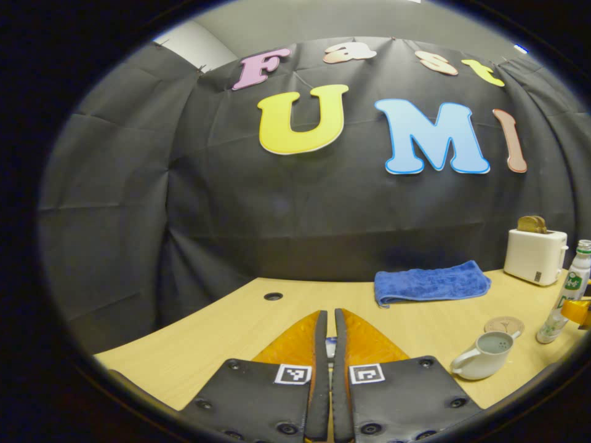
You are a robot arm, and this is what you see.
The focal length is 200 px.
Out of point (320, 184) and point (242, 264), the one further from the camera is point (242, 264).
Out of point (361, 108) and point (455, 155), the one further from the camera is point (361, 108).
Out of point (281, 103) and point (198, 320), the one further from the camera is point (281, 103).
Point (364, 266) has a depth from the camera of 606 millimetres.
In the real scene, point (361, 108) and point (198, 320) are separated by 909 millimetres, point to point.
